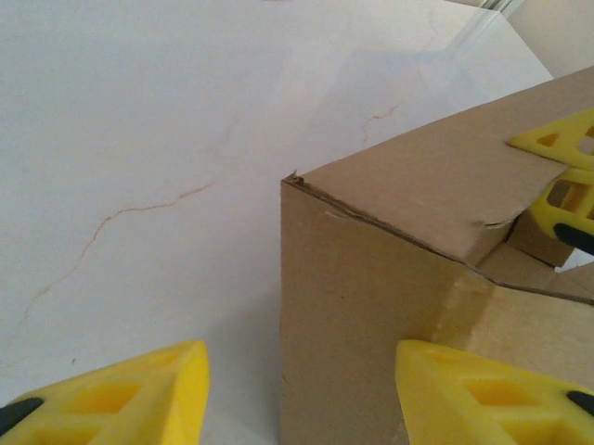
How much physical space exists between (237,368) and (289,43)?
301 mm

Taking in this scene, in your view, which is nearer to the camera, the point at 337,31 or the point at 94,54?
the point at 94,54

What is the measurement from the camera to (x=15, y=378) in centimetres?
15.9

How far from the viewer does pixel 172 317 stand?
7.70 inches

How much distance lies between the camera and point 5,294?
0.563ft

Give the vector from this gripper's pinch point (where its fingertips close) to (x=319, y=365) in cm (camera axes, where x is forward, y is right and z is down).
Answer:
(3.2, 0.6, 1.5)

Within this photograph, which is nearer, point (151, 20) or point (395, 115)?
point (151, 20)

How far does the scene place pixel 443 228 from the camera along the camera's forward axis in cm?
8.7

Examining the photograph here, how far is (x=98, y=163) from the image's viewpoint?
221mm

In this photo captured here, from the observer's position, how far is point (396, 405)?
105 millimetres

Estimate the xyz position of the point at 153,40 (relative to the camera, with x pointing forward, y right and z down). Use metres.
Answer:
(0.287, -0.114, -0.144)

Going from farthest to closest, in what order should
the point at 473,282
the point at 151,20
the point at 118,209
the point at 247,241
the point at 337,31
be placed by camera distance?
the point at 337,31 → the point at 151,20 → the point at 247,241 → the point at 118,209 → the point at 473,282

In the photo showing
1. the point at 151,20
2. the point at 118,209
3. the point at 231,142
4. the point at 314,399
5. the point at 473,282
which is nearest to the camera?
the point at 473,282

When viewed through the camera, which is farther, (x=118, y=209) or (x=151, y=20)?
(x=151, y=20)

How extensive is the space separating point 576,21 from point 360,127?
54.1 cm

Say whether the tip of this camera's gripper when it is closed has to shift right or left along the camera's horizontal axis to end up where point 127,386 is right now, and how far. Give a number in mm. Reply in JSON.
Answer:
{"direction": "left", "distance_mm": 35}

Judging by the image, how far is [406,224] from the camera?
3.42 inches

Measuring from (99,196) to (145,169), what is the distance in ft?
0.11

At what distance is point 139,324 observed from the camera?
18.8 cm

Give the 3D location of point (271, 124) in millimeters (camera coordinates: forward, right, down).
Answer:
(293, -21, -78)

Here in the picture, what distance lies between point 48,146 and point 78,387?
0.640 feet

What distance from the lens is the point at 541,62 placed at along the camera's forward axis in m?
0.65

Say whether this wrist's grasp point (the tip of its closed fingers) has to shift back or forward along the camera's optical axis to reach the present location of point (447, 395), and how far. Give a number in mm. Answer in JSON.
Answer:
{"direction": "back", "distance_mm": 29}

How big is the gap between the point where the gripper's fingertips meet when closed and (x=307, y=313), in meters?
0.02

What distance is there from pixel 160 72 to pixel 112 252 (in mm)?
149

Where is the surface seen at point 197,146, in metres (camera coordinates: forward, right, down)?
(0.255, -0.070, -0.053)

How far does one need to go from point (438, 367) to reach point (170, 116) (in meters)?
0.24
